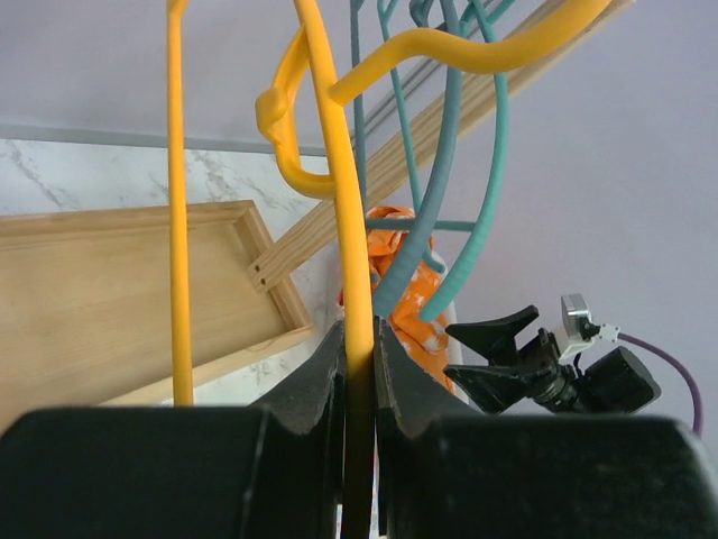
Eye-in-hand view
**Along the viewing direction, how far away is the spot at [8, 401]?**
That's 42.3 cm.

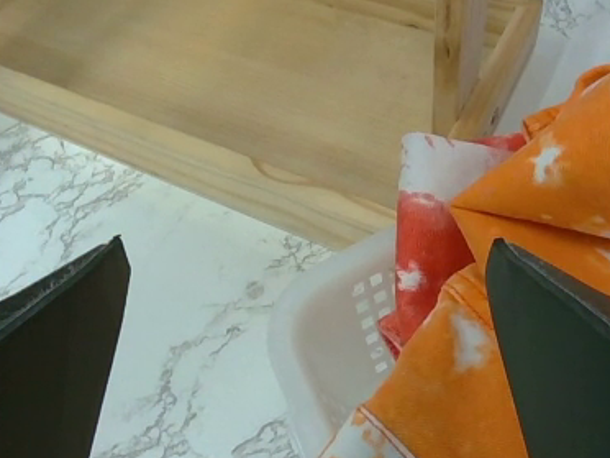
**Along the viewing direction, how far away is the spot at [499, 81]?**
That's 43.2 cm.

